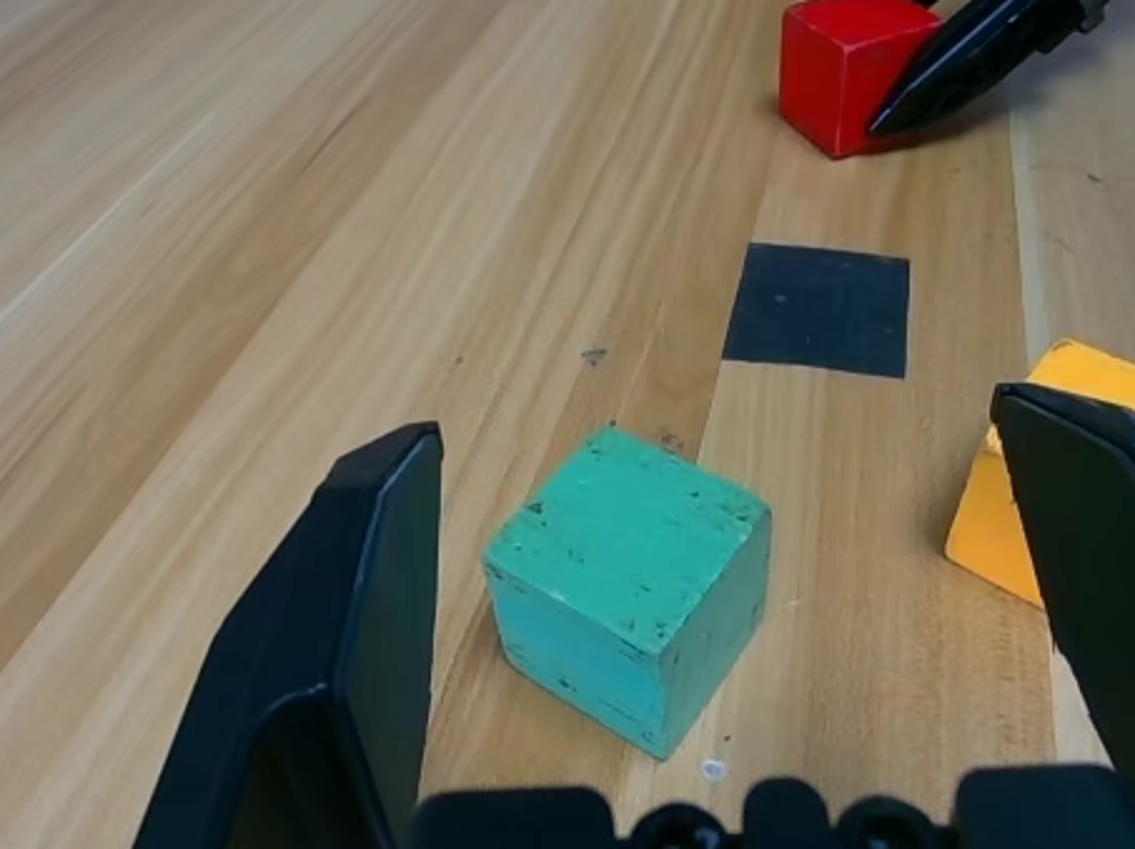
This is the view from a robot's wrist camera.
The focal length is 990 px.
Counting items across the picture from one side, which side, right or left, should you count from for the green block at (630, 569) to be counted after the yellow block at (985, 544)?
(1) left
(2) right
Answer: (2) right
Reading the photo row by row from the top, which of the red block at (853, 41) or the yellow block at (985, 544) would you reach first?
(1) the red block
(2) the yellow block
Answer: (1) the red block
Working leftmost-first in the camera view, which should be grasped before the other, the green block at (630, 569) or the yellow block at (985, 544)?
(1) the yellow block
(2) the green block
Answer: (2) the green block
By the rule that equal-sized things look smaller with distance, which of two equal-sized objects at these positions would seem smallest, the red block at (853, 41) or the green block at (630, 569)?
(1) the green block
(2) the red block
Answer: (2) the red block
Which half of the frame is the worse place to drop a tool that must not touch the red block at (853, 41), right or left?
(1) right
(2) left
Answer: (1) right
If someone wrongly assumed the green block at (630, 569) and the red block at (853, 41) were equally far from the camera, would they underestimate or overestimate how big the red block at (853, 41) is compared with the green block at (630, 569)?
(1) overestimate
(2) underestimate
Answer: (2) underestimate
